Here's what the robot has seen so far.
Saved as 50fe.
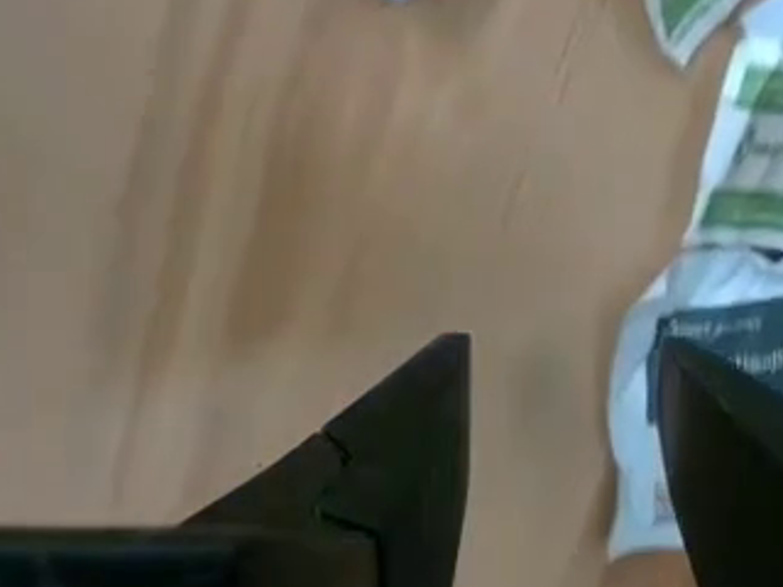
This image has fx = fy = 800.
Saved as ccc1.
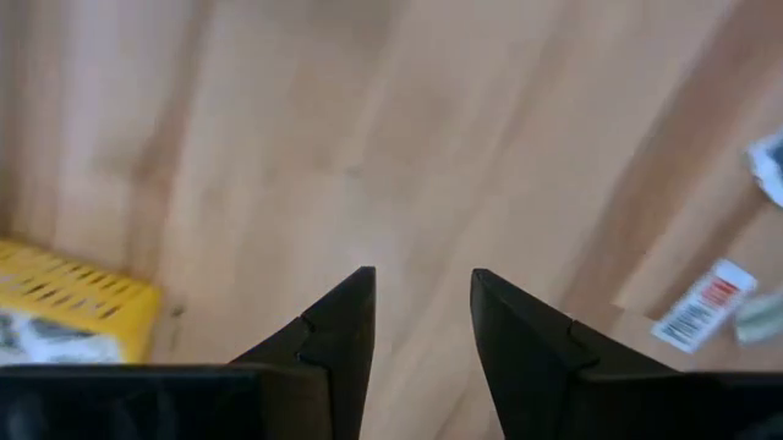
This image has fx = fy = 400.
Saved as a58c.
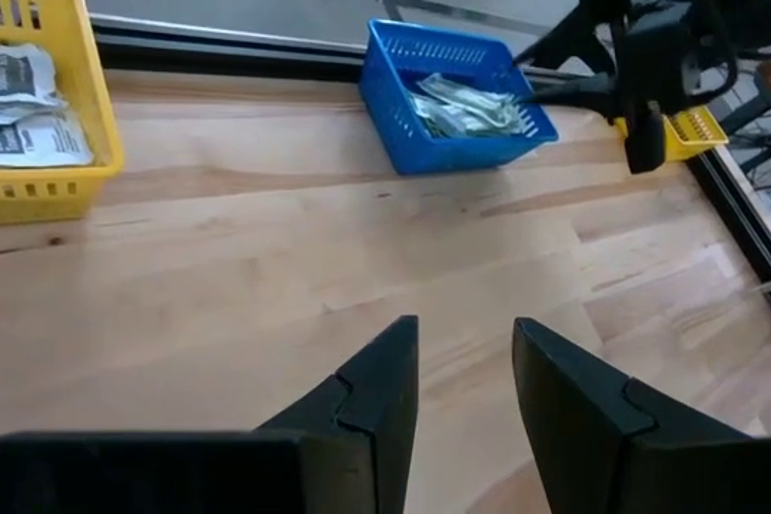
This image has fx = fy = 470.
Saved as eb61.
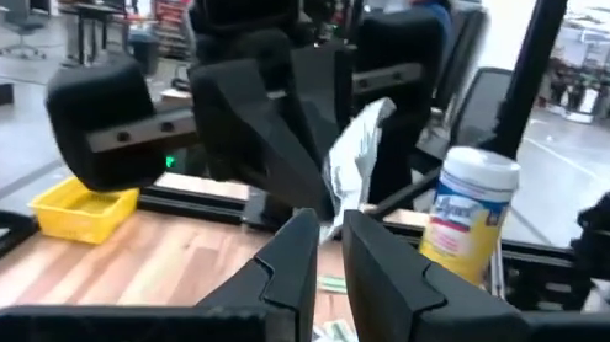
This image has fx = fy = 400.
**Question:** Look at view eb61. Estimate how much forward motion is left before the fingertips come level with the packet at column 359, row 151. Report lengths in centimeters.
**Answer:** 3.5

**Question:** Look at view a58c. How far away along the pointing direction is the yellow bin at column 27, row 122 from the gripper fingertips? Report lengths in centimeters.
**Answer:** 12.2

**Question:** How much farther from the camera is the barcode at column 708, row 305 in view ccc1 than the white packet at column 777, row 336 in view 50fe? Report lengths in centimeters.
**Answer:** 10.4

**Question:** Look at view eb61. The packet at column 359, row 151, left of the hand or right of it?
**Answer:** right

